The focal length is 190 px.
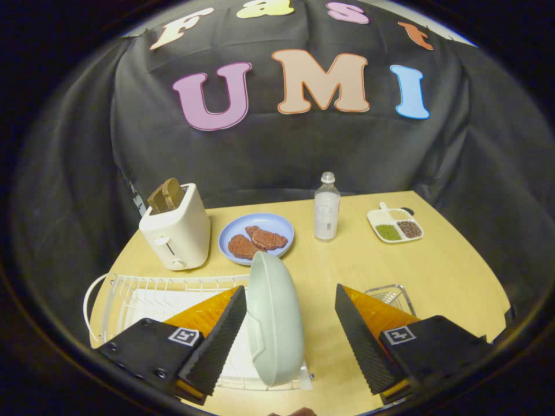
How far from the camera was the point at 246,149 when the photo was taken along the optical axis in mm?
718

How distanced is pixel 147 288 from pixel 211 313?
17.51 inches

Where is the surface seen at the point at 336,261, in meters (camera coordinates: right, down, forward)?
(0.143, 0.151, 0.434)

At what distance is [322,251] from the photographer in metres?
0.47

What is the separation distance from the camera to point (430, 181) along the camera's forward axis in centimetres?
74.7

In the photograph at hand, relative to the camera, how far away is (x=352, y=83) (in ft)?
1.83

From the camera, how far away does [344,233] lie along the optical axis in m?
0.52

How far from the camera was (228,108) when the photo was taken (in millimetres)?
605

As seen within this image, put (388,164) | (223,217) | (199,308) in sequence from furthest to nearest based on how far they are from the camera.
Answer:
(388,164) → (223,217) → (199,308)

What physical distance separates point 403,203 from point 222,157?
0.76m

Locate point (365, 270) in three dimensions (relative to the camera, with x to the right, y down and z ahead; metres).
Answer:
(0.208, 0.171, 0.397)

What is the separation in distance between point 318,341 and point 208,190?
0.77 m

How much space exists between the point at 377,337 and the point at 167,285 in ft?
1.59

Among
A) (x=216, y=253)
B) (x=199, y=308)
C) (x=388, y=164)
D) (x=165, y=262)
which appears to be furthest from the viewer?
(x=388, y=164)

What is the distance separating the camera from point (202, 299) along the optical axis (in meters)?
0.35

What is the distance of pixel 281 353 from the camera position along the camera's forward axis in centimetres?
9.3

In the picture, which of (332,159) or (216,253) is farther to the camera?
(332,159)

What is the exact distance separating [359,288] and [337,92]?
0.77m

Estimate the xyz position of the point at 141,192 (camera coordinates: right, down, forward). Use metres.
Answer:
(-0.633, -0.088, 0.713)

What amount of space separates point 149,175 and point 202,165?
0.26 metres

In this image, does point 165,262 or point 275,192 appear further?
point 275,192

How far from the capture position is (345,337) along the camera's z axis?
25.5 cm

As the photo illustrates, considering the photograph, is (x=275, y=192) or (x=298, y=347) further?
(x=275, y=192)
